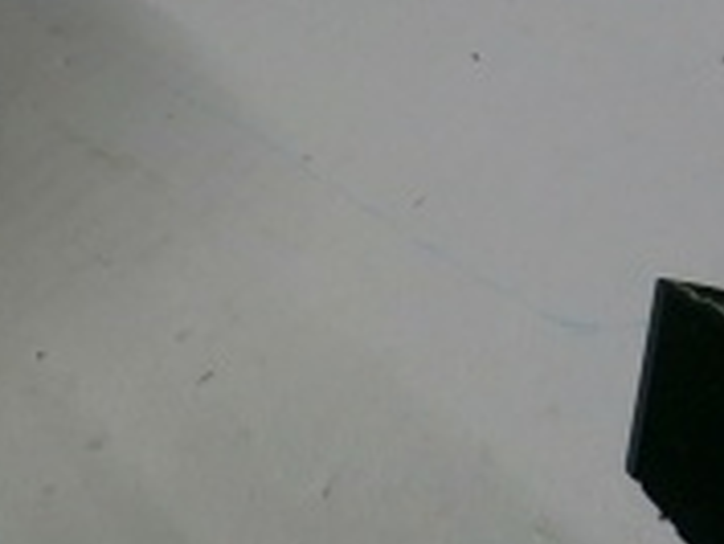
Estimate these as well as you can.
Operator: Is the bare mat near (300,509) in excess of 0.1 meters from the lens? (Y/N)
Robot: Y
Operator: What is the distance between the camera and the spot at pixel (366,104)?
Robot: 0.303 meters
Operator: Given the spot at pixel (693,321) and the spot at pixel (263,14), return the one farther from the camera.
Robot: the spot at pixel (263,14)
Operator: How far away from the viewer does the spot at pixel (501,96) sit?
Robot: 0.311 meters
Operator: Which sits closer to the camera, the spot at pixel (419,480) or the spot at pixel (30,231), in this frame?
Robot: the spot at pixel (419,480)
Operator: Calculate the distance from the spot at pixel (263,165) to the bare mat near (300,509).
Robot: 0.117 meters
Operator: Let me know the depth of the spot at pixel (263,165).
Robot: 0.280 meters
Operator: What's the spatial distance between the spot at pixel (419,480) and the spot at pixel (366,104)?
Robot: 0.139 meters
